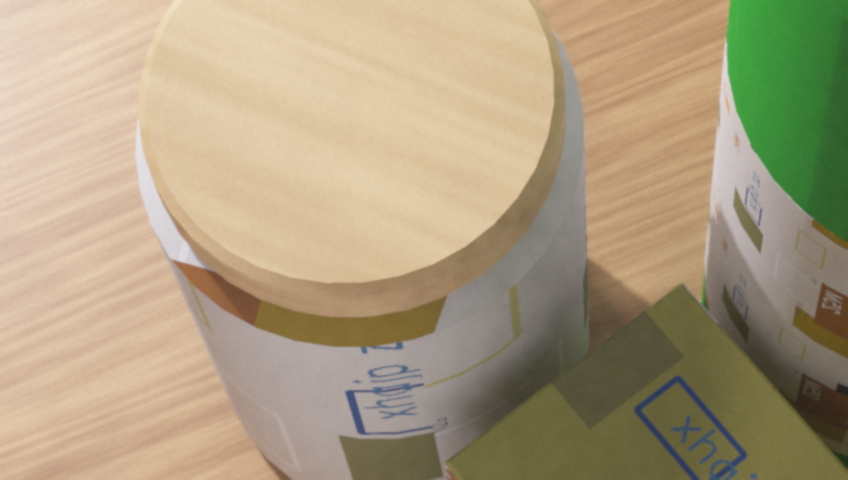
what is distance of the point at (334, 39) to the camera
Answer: 19.3 inches.
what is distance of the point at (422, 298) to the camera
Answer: 18.9 inches.
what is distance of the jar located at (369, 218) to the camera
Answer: 18.8 inches.
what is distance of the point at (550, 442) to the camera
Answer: 20.4 inches.
